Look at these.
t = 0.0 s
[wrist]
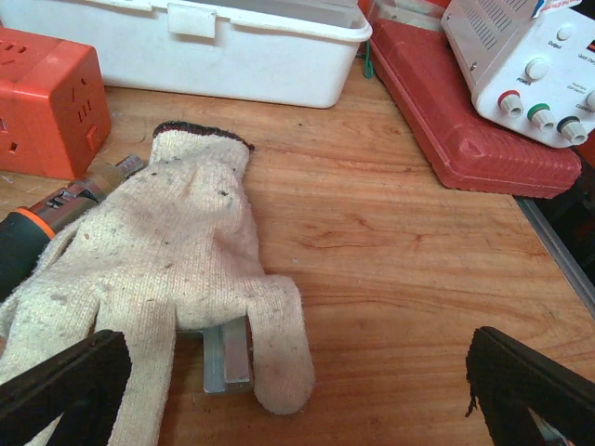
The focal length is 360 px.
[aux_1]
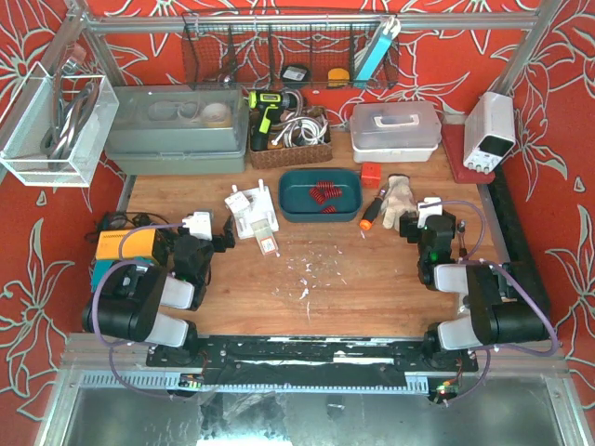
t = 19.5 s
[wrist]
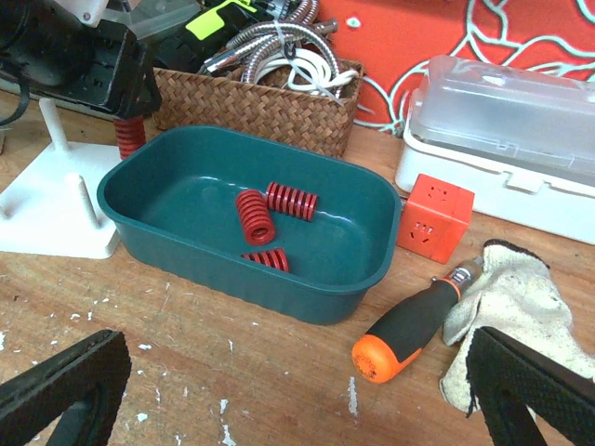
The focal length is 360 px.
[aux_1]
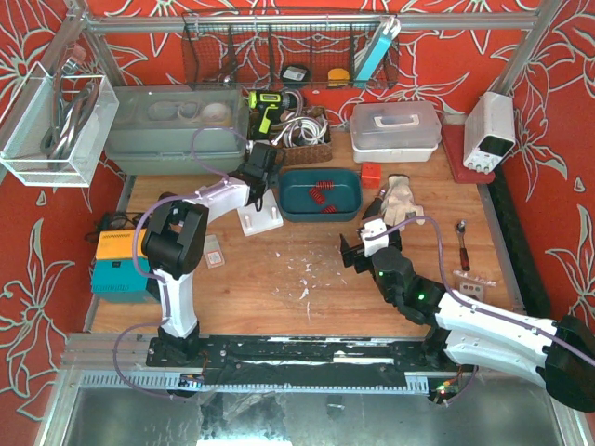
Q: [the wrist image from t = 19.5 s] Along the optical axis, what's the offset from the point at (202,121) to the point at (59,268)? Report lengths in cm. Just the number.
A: -15
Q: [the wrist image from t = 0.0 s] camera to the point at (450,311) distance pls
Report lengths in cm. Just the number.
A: 21
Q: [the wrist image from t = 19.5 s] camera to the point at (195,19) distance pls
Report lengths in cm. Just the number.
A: 45
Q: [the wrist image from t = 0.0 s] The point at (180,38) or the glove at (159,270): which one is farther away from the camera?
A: point at (180,38)
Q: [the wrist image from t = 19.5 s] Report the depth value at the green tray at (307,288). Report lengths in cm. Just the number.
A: 24
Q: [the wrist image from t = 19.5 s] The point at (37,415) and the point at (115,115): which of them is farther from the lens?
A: point at (115,115)
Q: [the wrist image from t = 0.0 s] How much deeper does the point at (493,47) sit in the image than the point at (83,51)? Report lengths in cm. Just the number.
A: 6
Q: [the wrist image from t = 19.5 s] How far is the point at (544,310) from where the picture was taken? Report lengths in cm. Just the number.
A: 30
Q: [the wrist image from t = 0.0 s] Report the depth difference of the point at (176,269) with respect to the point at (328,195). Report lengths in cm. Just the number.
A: -11
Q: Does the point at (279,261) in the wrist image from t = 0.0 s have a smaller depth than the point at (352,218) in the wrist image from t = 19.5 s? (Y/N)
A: Y
